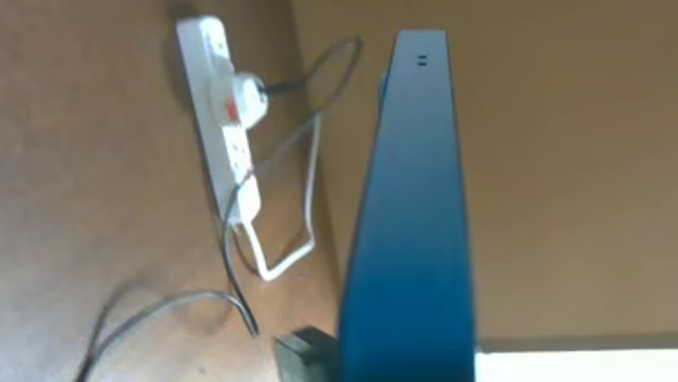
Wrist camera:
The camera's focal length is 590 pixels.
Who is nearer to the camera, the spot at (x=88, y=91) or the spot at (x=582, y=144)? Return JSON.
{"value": "spot at (x=88, y=91)"}

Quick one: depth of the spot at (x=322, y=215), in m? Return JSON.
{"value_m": 1.012}

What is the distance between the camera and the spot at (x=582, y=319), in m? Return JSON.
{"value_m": 1.003}

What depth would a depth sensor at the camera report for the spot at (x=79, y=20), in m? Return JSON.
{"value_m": 0.450}

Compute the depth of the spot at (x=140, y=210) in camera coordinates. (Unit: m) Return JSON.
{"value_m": 0.502}

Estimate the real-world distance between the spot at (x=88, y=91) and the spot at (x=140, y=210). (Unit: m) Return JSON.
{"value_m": 0.102}

